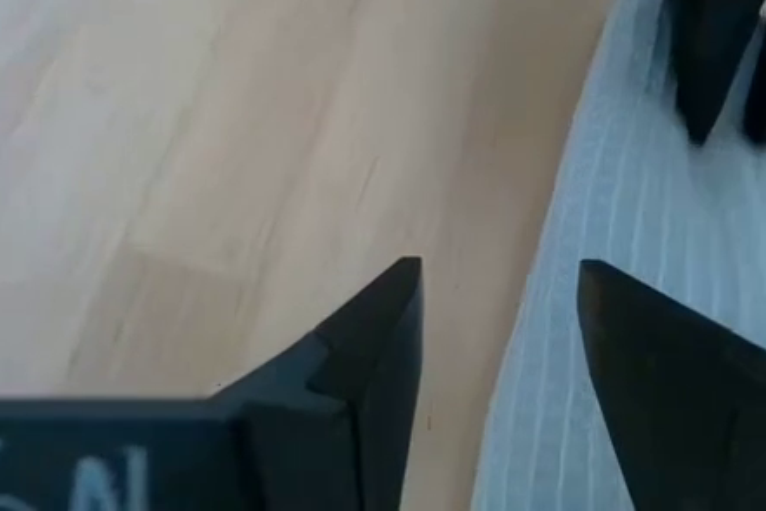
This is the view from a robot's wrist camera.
forward distance from the jaw tips along the approach axis to the light grey waffle-weave towel at (676, 209): 8.8 cm
the light grey waffle-weave towel at (676, 209) lateral displacement relative to the gripper: right 7.2 cm
